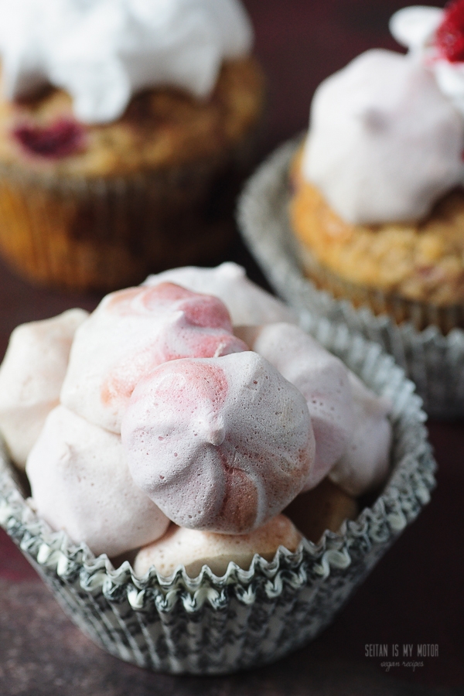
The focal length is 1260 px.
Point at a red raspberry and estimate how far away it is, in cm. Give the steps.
Location: (51, 138)
Endpoints: (18, 139), (83, 138)
Apparent size = √((83 - 18)² + (139 - 138)²) = 65 px
Real size ≈ 1.6 cm
Distance = focal length × real size / apparent size = 1260 × 1.6 / 65 = 31.0 cm
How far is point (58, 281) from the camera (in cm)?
34.2
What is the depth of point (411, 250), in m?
0.285
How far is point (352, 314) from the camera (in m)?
0.290
